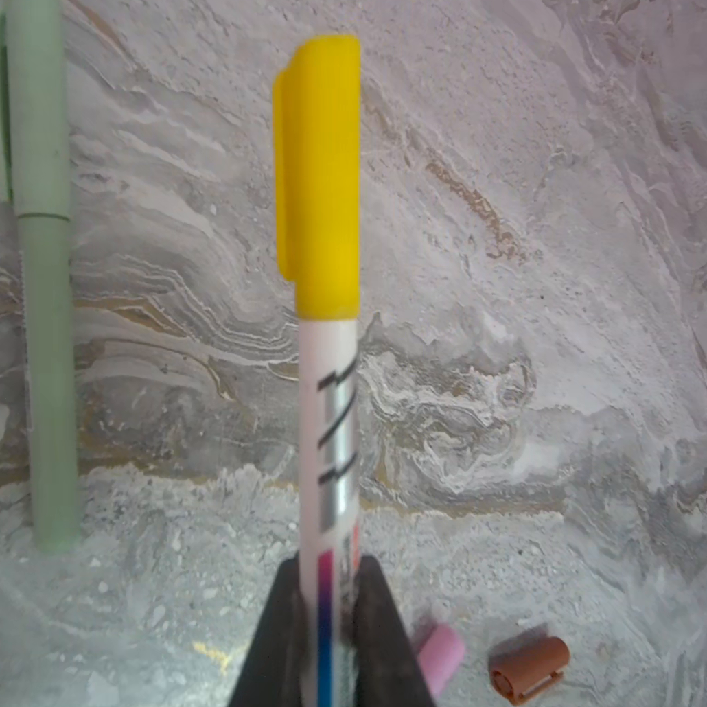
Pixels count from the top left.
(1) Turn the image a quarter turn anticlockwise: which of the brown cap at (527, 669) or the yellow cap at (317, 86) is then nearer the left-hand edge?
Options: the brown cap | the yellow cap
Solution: the yellow cap
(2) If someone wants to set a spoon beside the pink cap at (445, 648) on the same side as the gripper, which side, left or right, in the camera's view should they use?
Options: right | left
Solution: left
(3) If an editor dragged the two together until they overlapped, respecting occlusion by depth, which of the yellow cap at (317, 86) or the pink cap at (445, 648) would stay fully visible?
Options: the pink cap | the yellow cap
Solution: the yellow cap
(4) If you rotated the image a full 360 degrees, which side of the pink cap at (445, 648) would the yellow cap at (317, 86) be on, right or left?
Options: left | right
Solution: left
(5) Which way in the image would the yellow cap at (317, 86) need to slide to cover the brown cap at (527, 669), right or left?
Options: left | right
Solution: right
